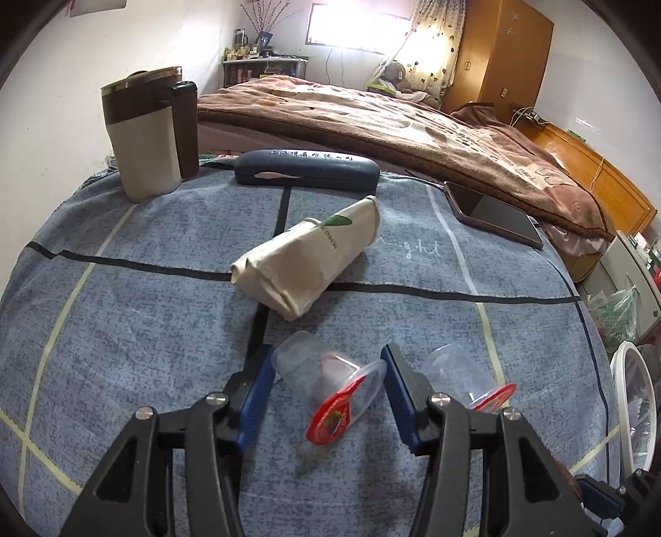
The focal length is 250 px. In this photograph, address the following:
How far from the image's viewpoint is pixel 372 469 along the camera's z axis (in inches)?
3.71

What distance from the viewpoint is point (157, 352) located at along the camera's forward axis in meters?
0.12

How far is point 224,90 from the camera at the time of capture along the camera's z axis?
72.9 centimetres

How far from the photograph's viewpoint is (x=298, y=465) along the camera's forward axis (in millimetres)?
93

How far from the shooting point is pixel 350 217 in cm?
13.5

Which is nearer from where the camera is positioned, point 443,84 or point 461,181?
point 461,181

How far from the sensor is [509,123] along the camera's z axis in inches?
52.22

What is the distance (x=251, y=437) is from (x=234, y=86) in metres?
1.27

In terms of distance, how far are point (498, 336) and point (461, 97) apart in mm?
2457

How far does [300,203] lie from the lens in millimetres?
215

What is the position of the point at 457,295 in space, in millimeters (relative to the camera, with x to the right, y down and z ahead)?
(96, 8, 171)

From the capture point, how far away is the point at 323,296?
0.15 meters

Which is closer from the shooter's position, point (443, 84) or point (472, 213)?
point (472, 213)

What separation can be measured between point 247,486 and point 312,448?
36 mm

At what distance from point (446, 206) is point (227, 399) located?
27.8 cm

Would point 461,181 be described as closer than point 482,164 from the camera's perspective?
Yes

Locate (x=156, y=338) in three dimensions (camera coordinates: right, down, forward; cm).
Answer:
(-9.8, 3.0, 12.0)

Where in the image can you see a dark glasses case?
[306, 169]
